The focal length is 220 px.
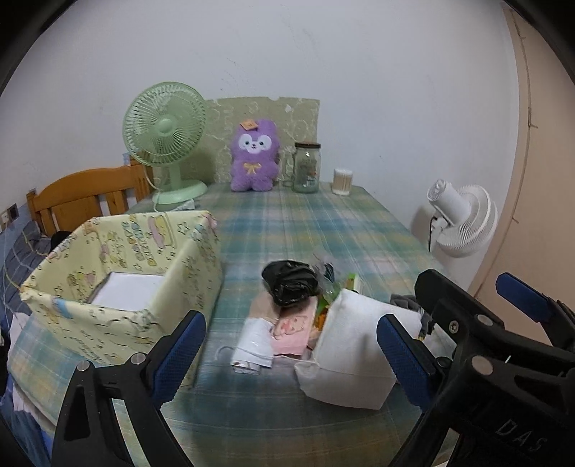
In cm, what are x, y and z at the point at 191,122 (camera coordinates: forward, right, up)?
(41.9, -23.4, 30.5)

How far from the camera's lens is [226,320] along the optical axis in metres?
0.22

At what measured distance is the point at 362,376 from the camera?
0.443 ft

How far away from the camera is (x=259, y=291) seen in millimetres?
266

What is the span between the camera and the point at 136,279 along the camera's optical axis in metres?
0.24

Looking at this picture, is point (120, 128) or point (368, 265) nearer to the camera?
point (368, 265)

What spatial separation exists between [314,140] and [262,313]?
593mm

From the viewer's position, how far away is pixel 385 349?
0.316 ft

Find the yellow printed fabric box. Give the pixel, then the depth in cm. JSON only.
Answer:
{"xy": [119, 287], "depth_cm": 23.1}

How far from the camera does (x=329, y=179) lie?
70.0 cm

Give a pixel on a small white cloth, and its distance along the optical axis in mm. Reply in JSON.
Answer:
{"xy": [253, 345], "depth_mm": 179}

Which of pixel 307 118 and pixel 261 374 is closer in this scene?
pixel 261 374

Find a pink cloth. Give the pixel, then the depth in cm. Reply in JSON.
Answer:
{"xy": [291, 331], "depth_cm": 19.5}

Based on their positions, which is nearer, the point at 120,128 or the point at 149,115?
the point at 149,115

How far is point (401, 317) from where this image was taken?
5.61 inches

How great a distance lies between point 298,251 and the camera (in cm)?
34.6

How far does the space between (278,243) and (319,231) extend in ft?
0.29

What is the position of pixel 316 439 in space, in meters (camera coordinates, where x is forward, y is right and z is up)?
(0.123, 0.020, -0.143)

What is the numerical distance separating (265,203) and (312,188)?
0.16 meters

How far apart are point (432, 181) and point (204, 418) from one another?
3.142ft
